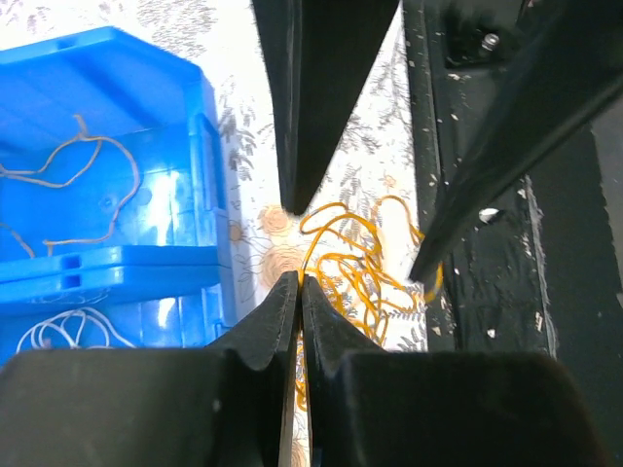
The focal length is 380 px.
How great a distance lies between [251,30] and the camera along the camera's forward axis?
1.146 feet

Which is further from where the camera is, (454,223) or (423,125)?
(423,125)

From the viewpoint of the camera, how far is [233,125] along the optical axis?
33.7 cm

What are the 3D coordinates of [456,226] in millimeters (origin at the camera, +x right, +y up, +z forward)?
(37, 3, 93)

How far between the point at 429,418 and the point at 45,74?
315mm

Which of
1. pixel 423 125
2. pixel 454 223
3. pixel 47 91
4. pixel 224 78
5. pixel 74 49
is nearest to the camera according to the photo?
pixel 454 223

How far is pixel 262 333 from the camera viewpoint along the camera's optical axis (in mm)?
86

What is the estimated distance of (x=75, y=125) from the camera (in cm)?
31.7

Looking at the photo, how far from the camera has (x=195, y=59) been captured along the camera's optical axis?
13.84 inches

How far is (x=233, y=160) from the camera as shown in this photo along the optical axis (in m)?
0.331

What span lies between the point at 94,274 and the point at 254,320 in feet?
0.506

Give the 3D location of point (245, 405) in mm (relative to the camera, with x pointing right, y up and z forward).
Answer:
(-6, -18, 41)

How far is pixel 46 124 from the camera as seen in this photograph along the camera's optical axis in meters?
0.310

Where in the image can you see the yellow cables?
(352, 265)

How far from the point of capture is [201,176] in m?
0.275

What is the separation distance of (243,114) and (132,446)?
33.4 cm

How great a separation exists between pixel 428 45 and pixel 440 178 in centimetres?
12.0

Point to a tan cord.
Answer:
(70, 182)

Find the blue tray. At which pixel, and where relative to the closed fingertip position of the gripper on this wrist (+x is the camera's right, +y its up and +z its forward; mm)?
(117, 88), offset (-136, 127, 129)

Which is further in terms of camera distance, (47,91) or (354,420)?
(47,91)
